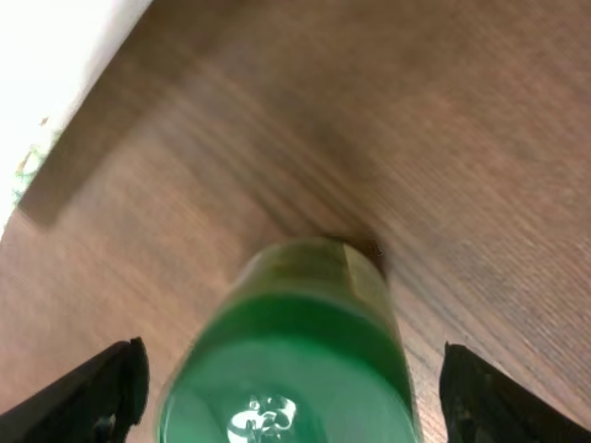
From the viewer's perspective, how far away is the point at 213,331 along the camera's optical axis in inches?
4.07

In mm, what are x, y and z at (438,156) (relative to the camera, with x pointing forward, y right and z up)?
(156, 55, 25)

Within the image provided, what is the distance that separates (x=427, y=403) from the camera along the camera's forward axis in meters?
0.181

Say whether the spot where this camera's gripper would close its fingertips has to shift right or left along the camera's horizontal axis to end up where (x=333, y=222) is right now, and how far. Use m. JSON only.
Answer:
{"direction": "right", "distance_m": 0.019}

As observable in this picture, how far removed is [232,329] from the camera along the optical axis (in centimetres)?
9.9

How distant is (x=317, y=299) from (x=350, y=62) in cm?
9.4

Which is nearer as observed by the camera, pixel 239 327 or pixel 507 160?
pixel 239 327

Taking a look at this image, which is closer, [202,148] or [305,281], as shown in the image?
[305,281]

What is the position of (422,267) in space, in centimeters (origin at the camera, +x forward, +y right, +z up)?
(16.7, 5.3, -1.9)

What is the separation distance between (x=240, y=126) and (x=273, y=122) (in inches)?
0.54

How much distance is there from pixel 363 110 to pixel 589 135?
0.083 metres

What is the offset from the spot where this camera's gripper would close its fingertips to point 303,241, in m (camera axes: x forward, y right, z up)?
(0.072, 0.006, 0.026)

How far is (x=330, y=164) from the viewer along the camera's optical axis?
16.1 centimetres

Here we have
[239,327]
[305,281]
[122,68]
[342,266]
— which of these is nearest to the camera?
[239,327]

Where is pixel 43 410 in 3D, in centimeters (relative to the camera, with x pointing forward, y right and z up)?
(6.2, -4.0, -3.0)

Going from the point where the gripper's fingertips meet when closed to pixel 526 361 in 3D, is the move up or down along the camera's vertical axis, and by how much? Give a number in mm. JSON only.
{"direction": "down", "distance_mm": 25}

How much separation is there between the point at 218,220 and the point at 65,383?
0.107m

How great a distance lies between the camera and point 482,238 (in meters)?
0.161

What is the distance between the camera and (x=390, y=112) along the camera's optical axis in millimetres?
154

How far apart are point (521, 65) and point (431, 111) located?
1.34 inches

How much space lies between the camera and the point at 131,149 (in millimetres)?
169

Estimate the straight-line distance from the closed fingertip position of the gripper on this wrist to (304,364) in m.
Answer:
0.007

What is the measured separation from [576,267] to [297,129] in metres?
0.123

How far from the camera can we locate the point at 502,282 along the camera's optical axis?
0.540 ft

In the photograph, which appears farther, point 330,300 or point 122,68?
point 122,68

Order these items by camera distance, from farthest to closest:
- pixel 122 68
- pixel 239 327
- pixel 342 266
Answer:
pixel 122 68 → pixel 342 266 → pixel 239 327

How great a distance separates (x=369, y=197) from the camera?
6.40 inches
